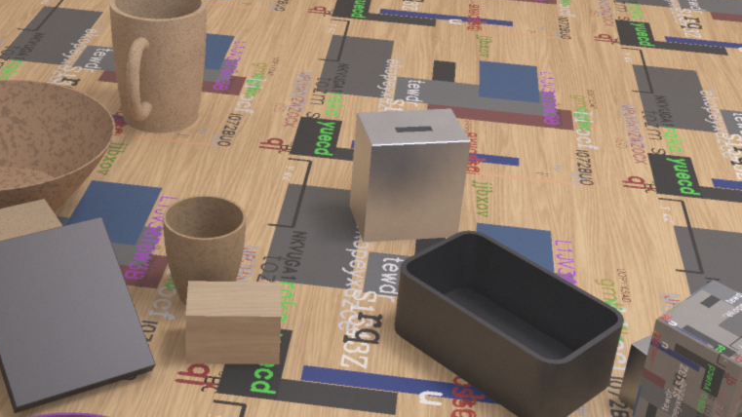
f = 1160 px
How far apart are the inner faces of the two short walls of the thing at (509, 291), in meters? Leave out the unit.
0.121
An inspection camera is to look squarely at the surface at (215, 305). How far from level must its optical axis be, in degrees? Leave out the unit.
90
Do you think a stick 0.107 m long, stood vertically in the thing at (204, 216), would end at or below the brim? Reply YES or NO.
NO
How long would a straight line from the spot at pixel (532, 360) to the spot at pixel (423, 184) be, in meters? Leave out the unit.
0.192
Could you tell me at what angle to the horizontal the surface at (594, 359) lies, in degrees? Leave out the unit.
90
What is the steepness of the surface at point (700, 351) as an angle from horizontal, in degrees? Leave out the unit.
89
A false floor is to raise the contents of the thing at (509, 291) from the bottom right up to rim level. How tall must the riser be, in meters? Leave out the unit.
0.044
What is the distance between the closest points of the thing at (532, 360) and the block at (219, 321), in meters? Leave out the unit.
0.074
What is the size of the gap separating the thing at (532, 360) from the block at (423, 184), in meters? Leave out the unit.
0.062
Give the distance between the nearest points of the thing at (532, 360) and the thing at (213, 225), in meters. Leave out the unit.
0.100
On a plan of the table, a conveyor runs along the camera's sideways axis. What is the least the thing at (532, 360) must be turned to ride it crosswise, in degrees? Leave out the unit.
47
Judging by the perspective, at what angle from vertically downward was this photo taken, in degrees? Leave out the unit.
58
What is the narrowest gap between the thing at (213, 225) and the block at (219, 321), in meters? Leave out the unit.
0.010
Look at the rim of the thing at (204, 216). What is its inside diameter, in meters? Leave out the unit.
0.049
